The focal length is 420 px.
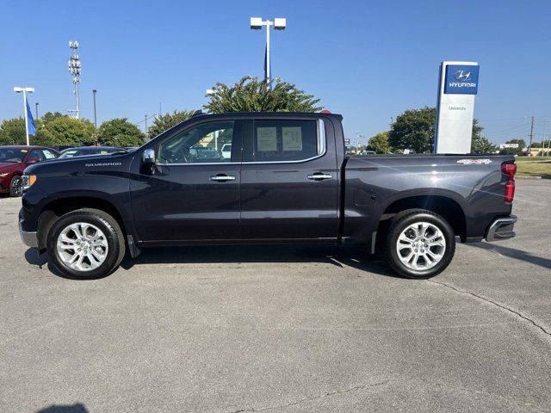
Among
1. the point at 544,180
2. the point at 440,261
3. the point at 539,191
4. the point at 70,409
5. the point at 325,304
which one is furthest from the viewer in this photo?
the point at 544,180

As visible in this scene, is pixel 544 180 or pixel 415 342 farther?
pixel 544 180

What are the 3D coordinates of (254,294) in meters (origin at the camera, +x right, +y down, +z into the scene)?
(-0.23, 0.95, 4.48)

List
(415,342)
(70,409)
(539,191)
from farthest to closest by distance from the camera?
(539,191) > (415,342) > (70,409)

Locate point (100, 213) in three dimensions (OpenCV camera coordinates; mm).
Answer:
(-2059, 86, 4914)

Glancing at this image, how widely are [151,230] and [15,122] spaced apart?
65.1 metres

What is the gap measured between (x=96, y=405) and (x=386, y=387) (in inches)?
74.2

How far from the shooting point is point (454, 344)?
340cm

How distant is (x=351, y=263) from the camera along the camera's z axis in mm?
5691

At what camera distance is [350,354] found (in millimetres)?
3244

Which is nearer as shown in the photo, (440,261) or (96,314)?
(96,314)

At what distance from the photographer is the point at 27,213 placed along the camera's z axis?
492 cm

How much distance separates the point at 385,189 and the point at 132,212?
2949 millimetres

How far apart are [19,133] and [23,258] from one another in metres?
54.0

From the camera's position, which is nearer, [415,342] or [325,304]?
[415,342]

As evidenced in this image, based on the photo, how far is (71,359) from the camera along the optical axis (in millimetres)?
3182

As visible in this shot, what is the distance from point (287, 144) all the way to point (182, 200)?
1.38 metres

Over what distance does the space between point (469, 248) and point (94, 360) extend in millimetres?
5650

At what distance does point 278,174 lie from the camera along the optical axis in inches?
190

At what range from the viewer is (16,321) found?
384cm

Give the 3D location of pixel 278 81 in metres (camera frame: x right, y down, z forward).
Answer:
(0.14, -5.74, 19.17)

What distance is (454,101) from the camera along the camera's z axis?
15.8 m

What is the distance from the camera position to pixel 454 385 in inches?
112
